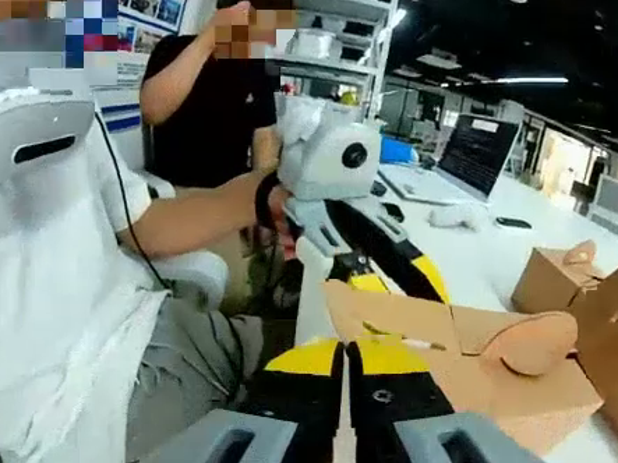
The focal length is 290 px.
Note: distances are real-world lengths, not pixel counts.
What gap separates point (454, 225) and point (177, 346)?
0.537m

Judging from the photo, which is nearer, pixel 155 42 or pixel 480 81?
pixel 155 42

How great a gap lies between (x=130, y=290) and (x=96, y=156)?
0.578 ft

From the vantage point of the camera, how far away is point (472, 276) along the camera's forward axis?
37.4cm

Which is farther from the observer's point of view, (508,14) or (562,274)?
(508,14)

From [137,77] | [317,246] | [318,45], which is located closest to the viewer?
[317,246]

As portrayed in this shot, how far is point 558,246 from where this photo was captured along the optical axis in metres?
0.517

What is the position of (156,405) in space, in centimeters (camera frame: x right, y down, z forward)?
(-14.1, 15.8, 20.4)

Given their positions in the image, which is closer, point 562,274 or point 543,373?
point 543,373

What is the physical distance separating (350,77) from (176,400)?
273.2 cm

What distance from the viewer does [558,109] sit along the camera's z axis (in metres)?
3.782

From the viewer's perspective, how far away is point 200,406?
236 millimetres

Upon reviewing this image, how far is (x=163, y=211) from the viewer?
37.7 cm

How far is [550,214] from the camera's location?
30.56 inches

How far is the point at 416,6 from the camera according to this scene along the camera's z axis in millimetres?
3028

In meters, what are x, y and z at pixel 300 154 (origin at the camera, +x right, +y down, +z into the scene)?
(-0.007, -0.062, 0.229)

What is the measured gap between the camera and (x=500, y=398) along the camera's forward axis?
0.103m

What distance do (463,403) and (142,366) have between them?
26.2cm

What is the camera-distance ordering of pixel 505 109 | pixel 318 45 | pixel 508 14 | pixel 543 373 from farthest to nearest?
1. pixel 505 109
2. pixel 508 14
3. pixel 318 45
4. pixel 543 373

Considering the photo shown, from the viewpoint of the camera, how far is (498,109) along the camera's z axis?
444.5cm

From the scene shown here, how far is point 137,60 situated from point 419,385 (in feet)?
5.946

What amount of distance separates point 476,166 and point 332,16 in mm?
2280

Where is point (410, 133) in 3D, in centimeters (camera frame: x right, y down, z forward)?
(202.8, -196.9, 539.7)
